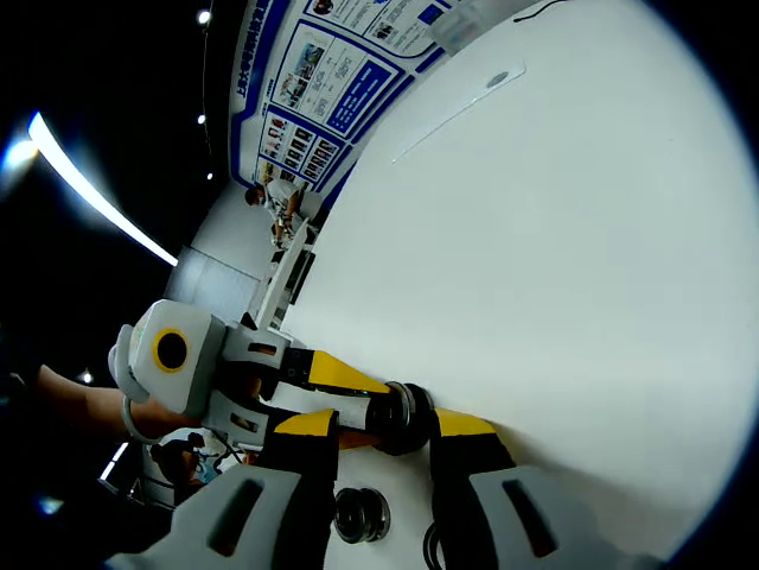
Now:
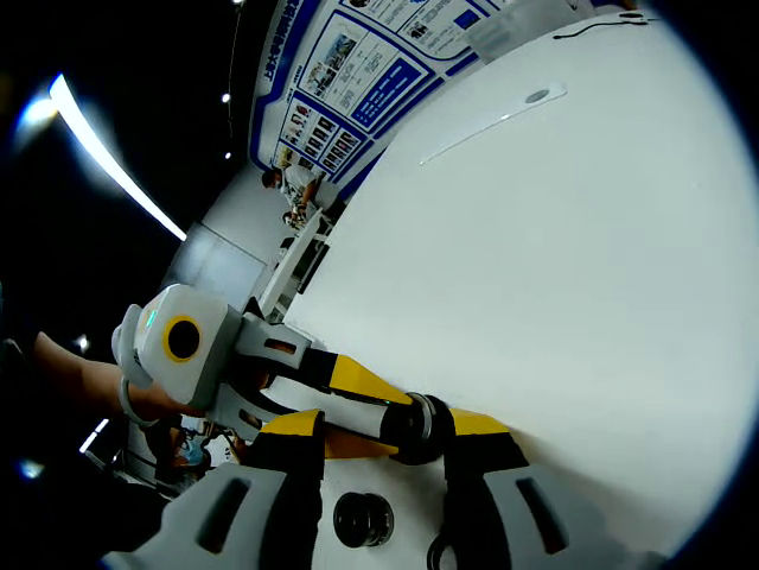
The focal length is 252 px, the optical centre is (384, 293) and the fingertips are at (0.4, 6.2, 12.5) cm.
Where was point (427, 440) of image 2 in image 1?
[407, 427]
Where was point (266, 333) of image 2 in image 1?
[249, 338]
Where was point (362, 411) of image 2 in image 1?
[347, 405]
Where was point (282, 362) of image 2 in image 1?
[266, 364]
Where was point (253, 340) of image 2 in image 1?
[237, 346]
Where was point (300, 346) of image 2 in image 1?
[280, 346]
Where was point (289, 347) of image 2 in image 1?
[271, 349]
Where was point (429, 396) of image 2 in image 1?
[408, 384]
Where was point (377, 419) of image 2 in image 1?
[362, 412]
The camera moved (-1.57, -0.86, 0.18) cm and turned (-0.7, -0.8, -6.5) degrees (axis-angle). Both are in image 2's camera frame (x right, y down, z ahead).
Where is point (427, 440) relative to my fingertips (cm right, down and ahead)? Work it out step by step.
In image 1: (407, 427)
Lens distortion: too large to triangulate
Estimated depth ≈ 11.1 cm
Right of the camera ≈ 2.2 cm
Down from the camera ≈ 7.4 cm
From the fingertips = (right, down, depth) - fingertips = (2.2, 7.4, 11.1) - (0.4, 6.2, 12.5) = (1.8, 1.2, -1.4) cm
Between the fingers? maybe
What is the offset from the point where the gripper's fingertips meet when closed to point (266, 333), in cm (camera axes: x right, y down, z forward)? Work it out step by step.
In image 1: (249, 338)
Lens distortion: too large to triangulate
Estimated depth ≈ 15.0 cm
Right of the camera ≈ -7.7 cm
Down from the camera ≈ 2.6 cm
From the fingertips = (right, down, depth) - fingertips = (-7.7, 2.6, 15.0) - (0.4, 6.2, 12.5) = (-8.1, -3.6, 2.5) cm
Between the fingers? no
